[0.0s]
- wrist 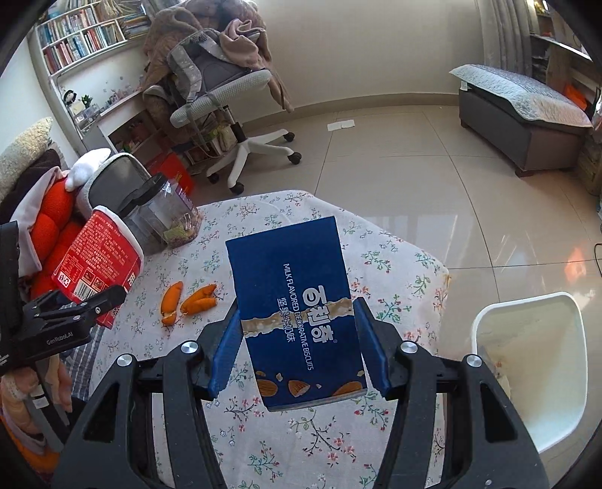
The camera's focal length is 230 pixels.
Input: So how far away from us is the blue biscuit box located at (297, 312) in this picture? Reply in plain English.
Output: Roughly 10.1 centimeters from the viewpoint.
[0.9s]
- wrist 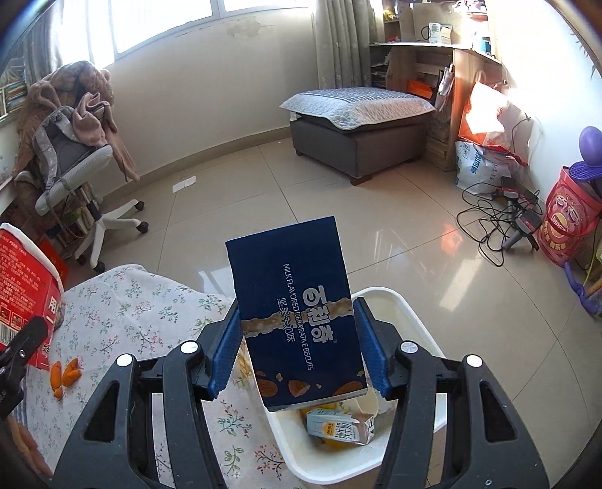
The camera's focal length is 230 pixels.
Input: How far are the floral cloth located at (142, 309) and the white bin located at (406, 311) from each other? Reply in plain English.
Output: My estimate is 45.2 centimeters.
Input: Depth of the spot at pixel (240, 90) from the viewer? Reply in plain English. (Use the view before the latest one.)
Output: 75.6 centimeters, roughly.
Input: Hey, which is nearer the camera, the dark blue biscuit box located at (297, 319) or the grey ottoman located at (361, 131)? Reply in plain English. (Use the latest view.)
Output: Should be the dark blue biscuit box.
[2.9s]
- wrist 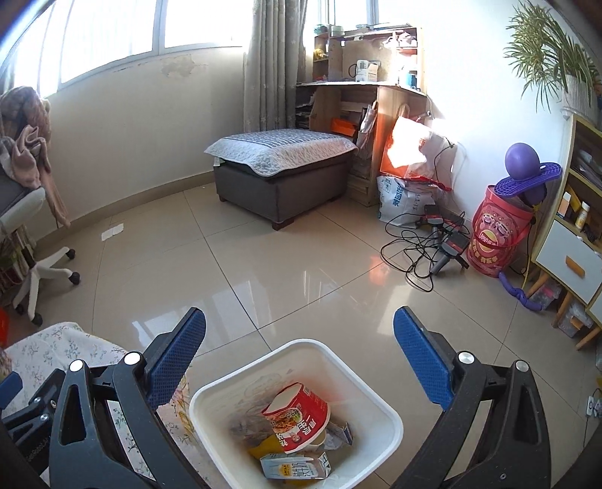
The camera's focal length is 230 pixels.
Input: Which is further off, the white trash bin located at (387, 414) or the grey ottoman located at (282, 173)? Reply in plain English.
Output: The grey ottoman.
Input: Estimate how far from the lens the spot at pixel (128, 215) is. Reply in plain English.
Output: Looks like 123.6 centimeters.
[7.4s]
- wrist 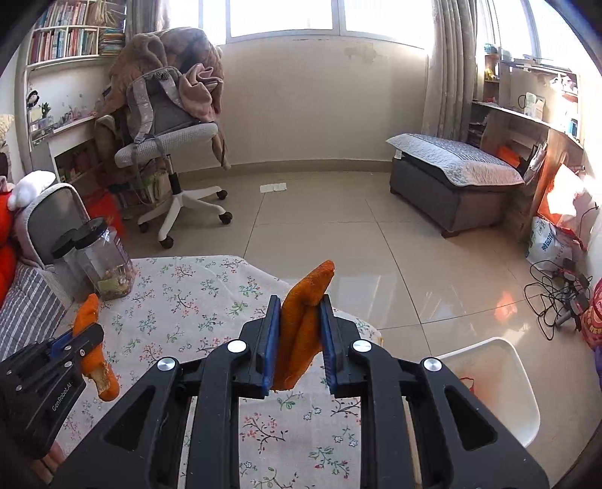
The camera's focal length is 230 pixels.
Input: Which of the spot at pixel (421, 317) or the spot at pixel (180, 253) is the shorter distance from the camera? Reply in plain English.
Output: The spot at pixel (421, 317) is closer.
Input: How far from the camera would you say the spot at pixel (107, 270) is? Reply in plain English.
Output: Around 35.4 centimeters.
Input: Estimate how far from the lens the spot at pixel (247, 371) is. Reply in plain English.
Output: Roughly 6.9 centimeters from the viewpoint.
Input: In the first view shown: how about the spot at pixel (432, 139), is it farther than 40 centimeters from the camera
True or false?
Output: True
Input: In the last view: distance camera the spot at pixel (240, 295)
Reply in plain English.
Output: Roughly 40.5 centimeters from the viewpoint.
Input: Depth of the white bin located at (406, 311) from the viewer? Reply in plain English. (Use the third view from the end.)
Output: Around 28.3 centimeters.
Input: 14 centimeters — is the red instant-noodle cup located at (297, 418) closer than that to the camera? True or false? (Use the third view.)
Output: False
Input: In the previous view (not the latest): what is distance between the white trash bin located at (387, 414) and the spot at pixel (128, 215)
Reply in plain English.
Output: Close to 168.0 centimeters.
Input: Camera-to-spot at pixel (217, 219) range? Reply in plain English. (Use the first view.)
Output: 51.0 centimeters from the camera.
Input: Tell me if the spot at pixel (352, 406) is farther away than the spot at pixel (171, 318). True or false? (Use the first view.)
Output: False
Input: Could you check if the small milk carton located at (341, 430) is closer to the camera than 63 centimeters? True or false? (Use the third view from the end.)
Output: True
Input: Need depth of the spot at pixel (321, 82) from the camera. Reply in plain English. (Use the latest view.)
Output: Close to 129.2 centimeters.
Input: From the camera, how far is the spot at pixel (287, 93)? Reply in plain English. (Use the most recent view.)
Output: The camera is 134.6 centimeters from the spot at pixel (287, 93).
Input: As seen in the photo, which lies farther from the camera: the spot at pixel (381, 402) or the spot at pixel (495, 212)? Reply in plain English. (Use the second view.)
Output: The spot at pixel (495, 212) is further.
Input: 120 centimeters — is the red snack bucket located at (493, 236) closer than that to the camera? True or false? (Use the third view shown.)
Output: True
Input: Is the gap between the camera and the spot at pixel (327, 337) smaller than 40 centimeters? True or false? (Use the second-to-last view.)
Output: False
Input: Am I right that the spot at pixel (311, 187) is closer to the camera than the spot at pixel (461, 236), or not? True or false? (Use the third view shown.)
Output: False
